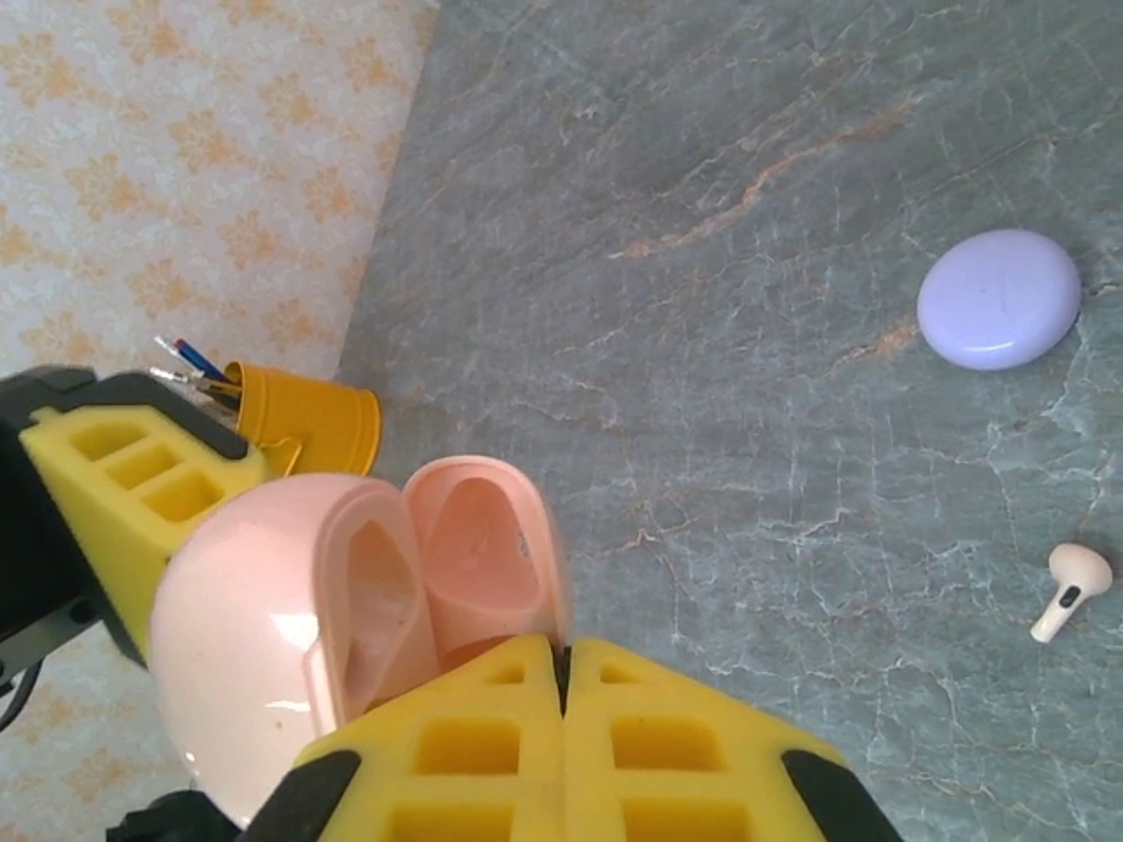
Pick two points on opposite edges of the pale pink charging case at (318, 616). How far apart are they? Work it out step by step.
Physical size ≈ 5.3 cm
Edges: (159, 707), (538, 493)
Size in pixels = √((538 - 159)² + (707 - 493)²) = 435 px
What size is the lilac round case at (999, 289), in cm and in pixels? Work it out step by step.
Physical size ≈ 4.8 cm
Edges: (999, 230), (999, 369)
Size in pixels = 369 - 230 = 139 px
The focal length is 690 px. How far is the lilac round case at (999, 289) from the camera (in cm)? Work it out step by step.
Distance = focal length · physical size / size in pixels = 690 · 4.8 / 139 = 23.8 cm
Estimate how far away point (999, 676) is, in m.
0.226
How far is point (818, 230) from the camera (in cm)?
31.0
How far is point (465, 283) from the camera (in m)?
0.532
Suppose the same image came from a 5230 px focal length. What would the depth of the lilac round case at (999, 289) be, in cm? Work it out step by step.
Distance = focal length · physical size / size in pixels = 5230 · 4.8 / 139 = 180.6 cm
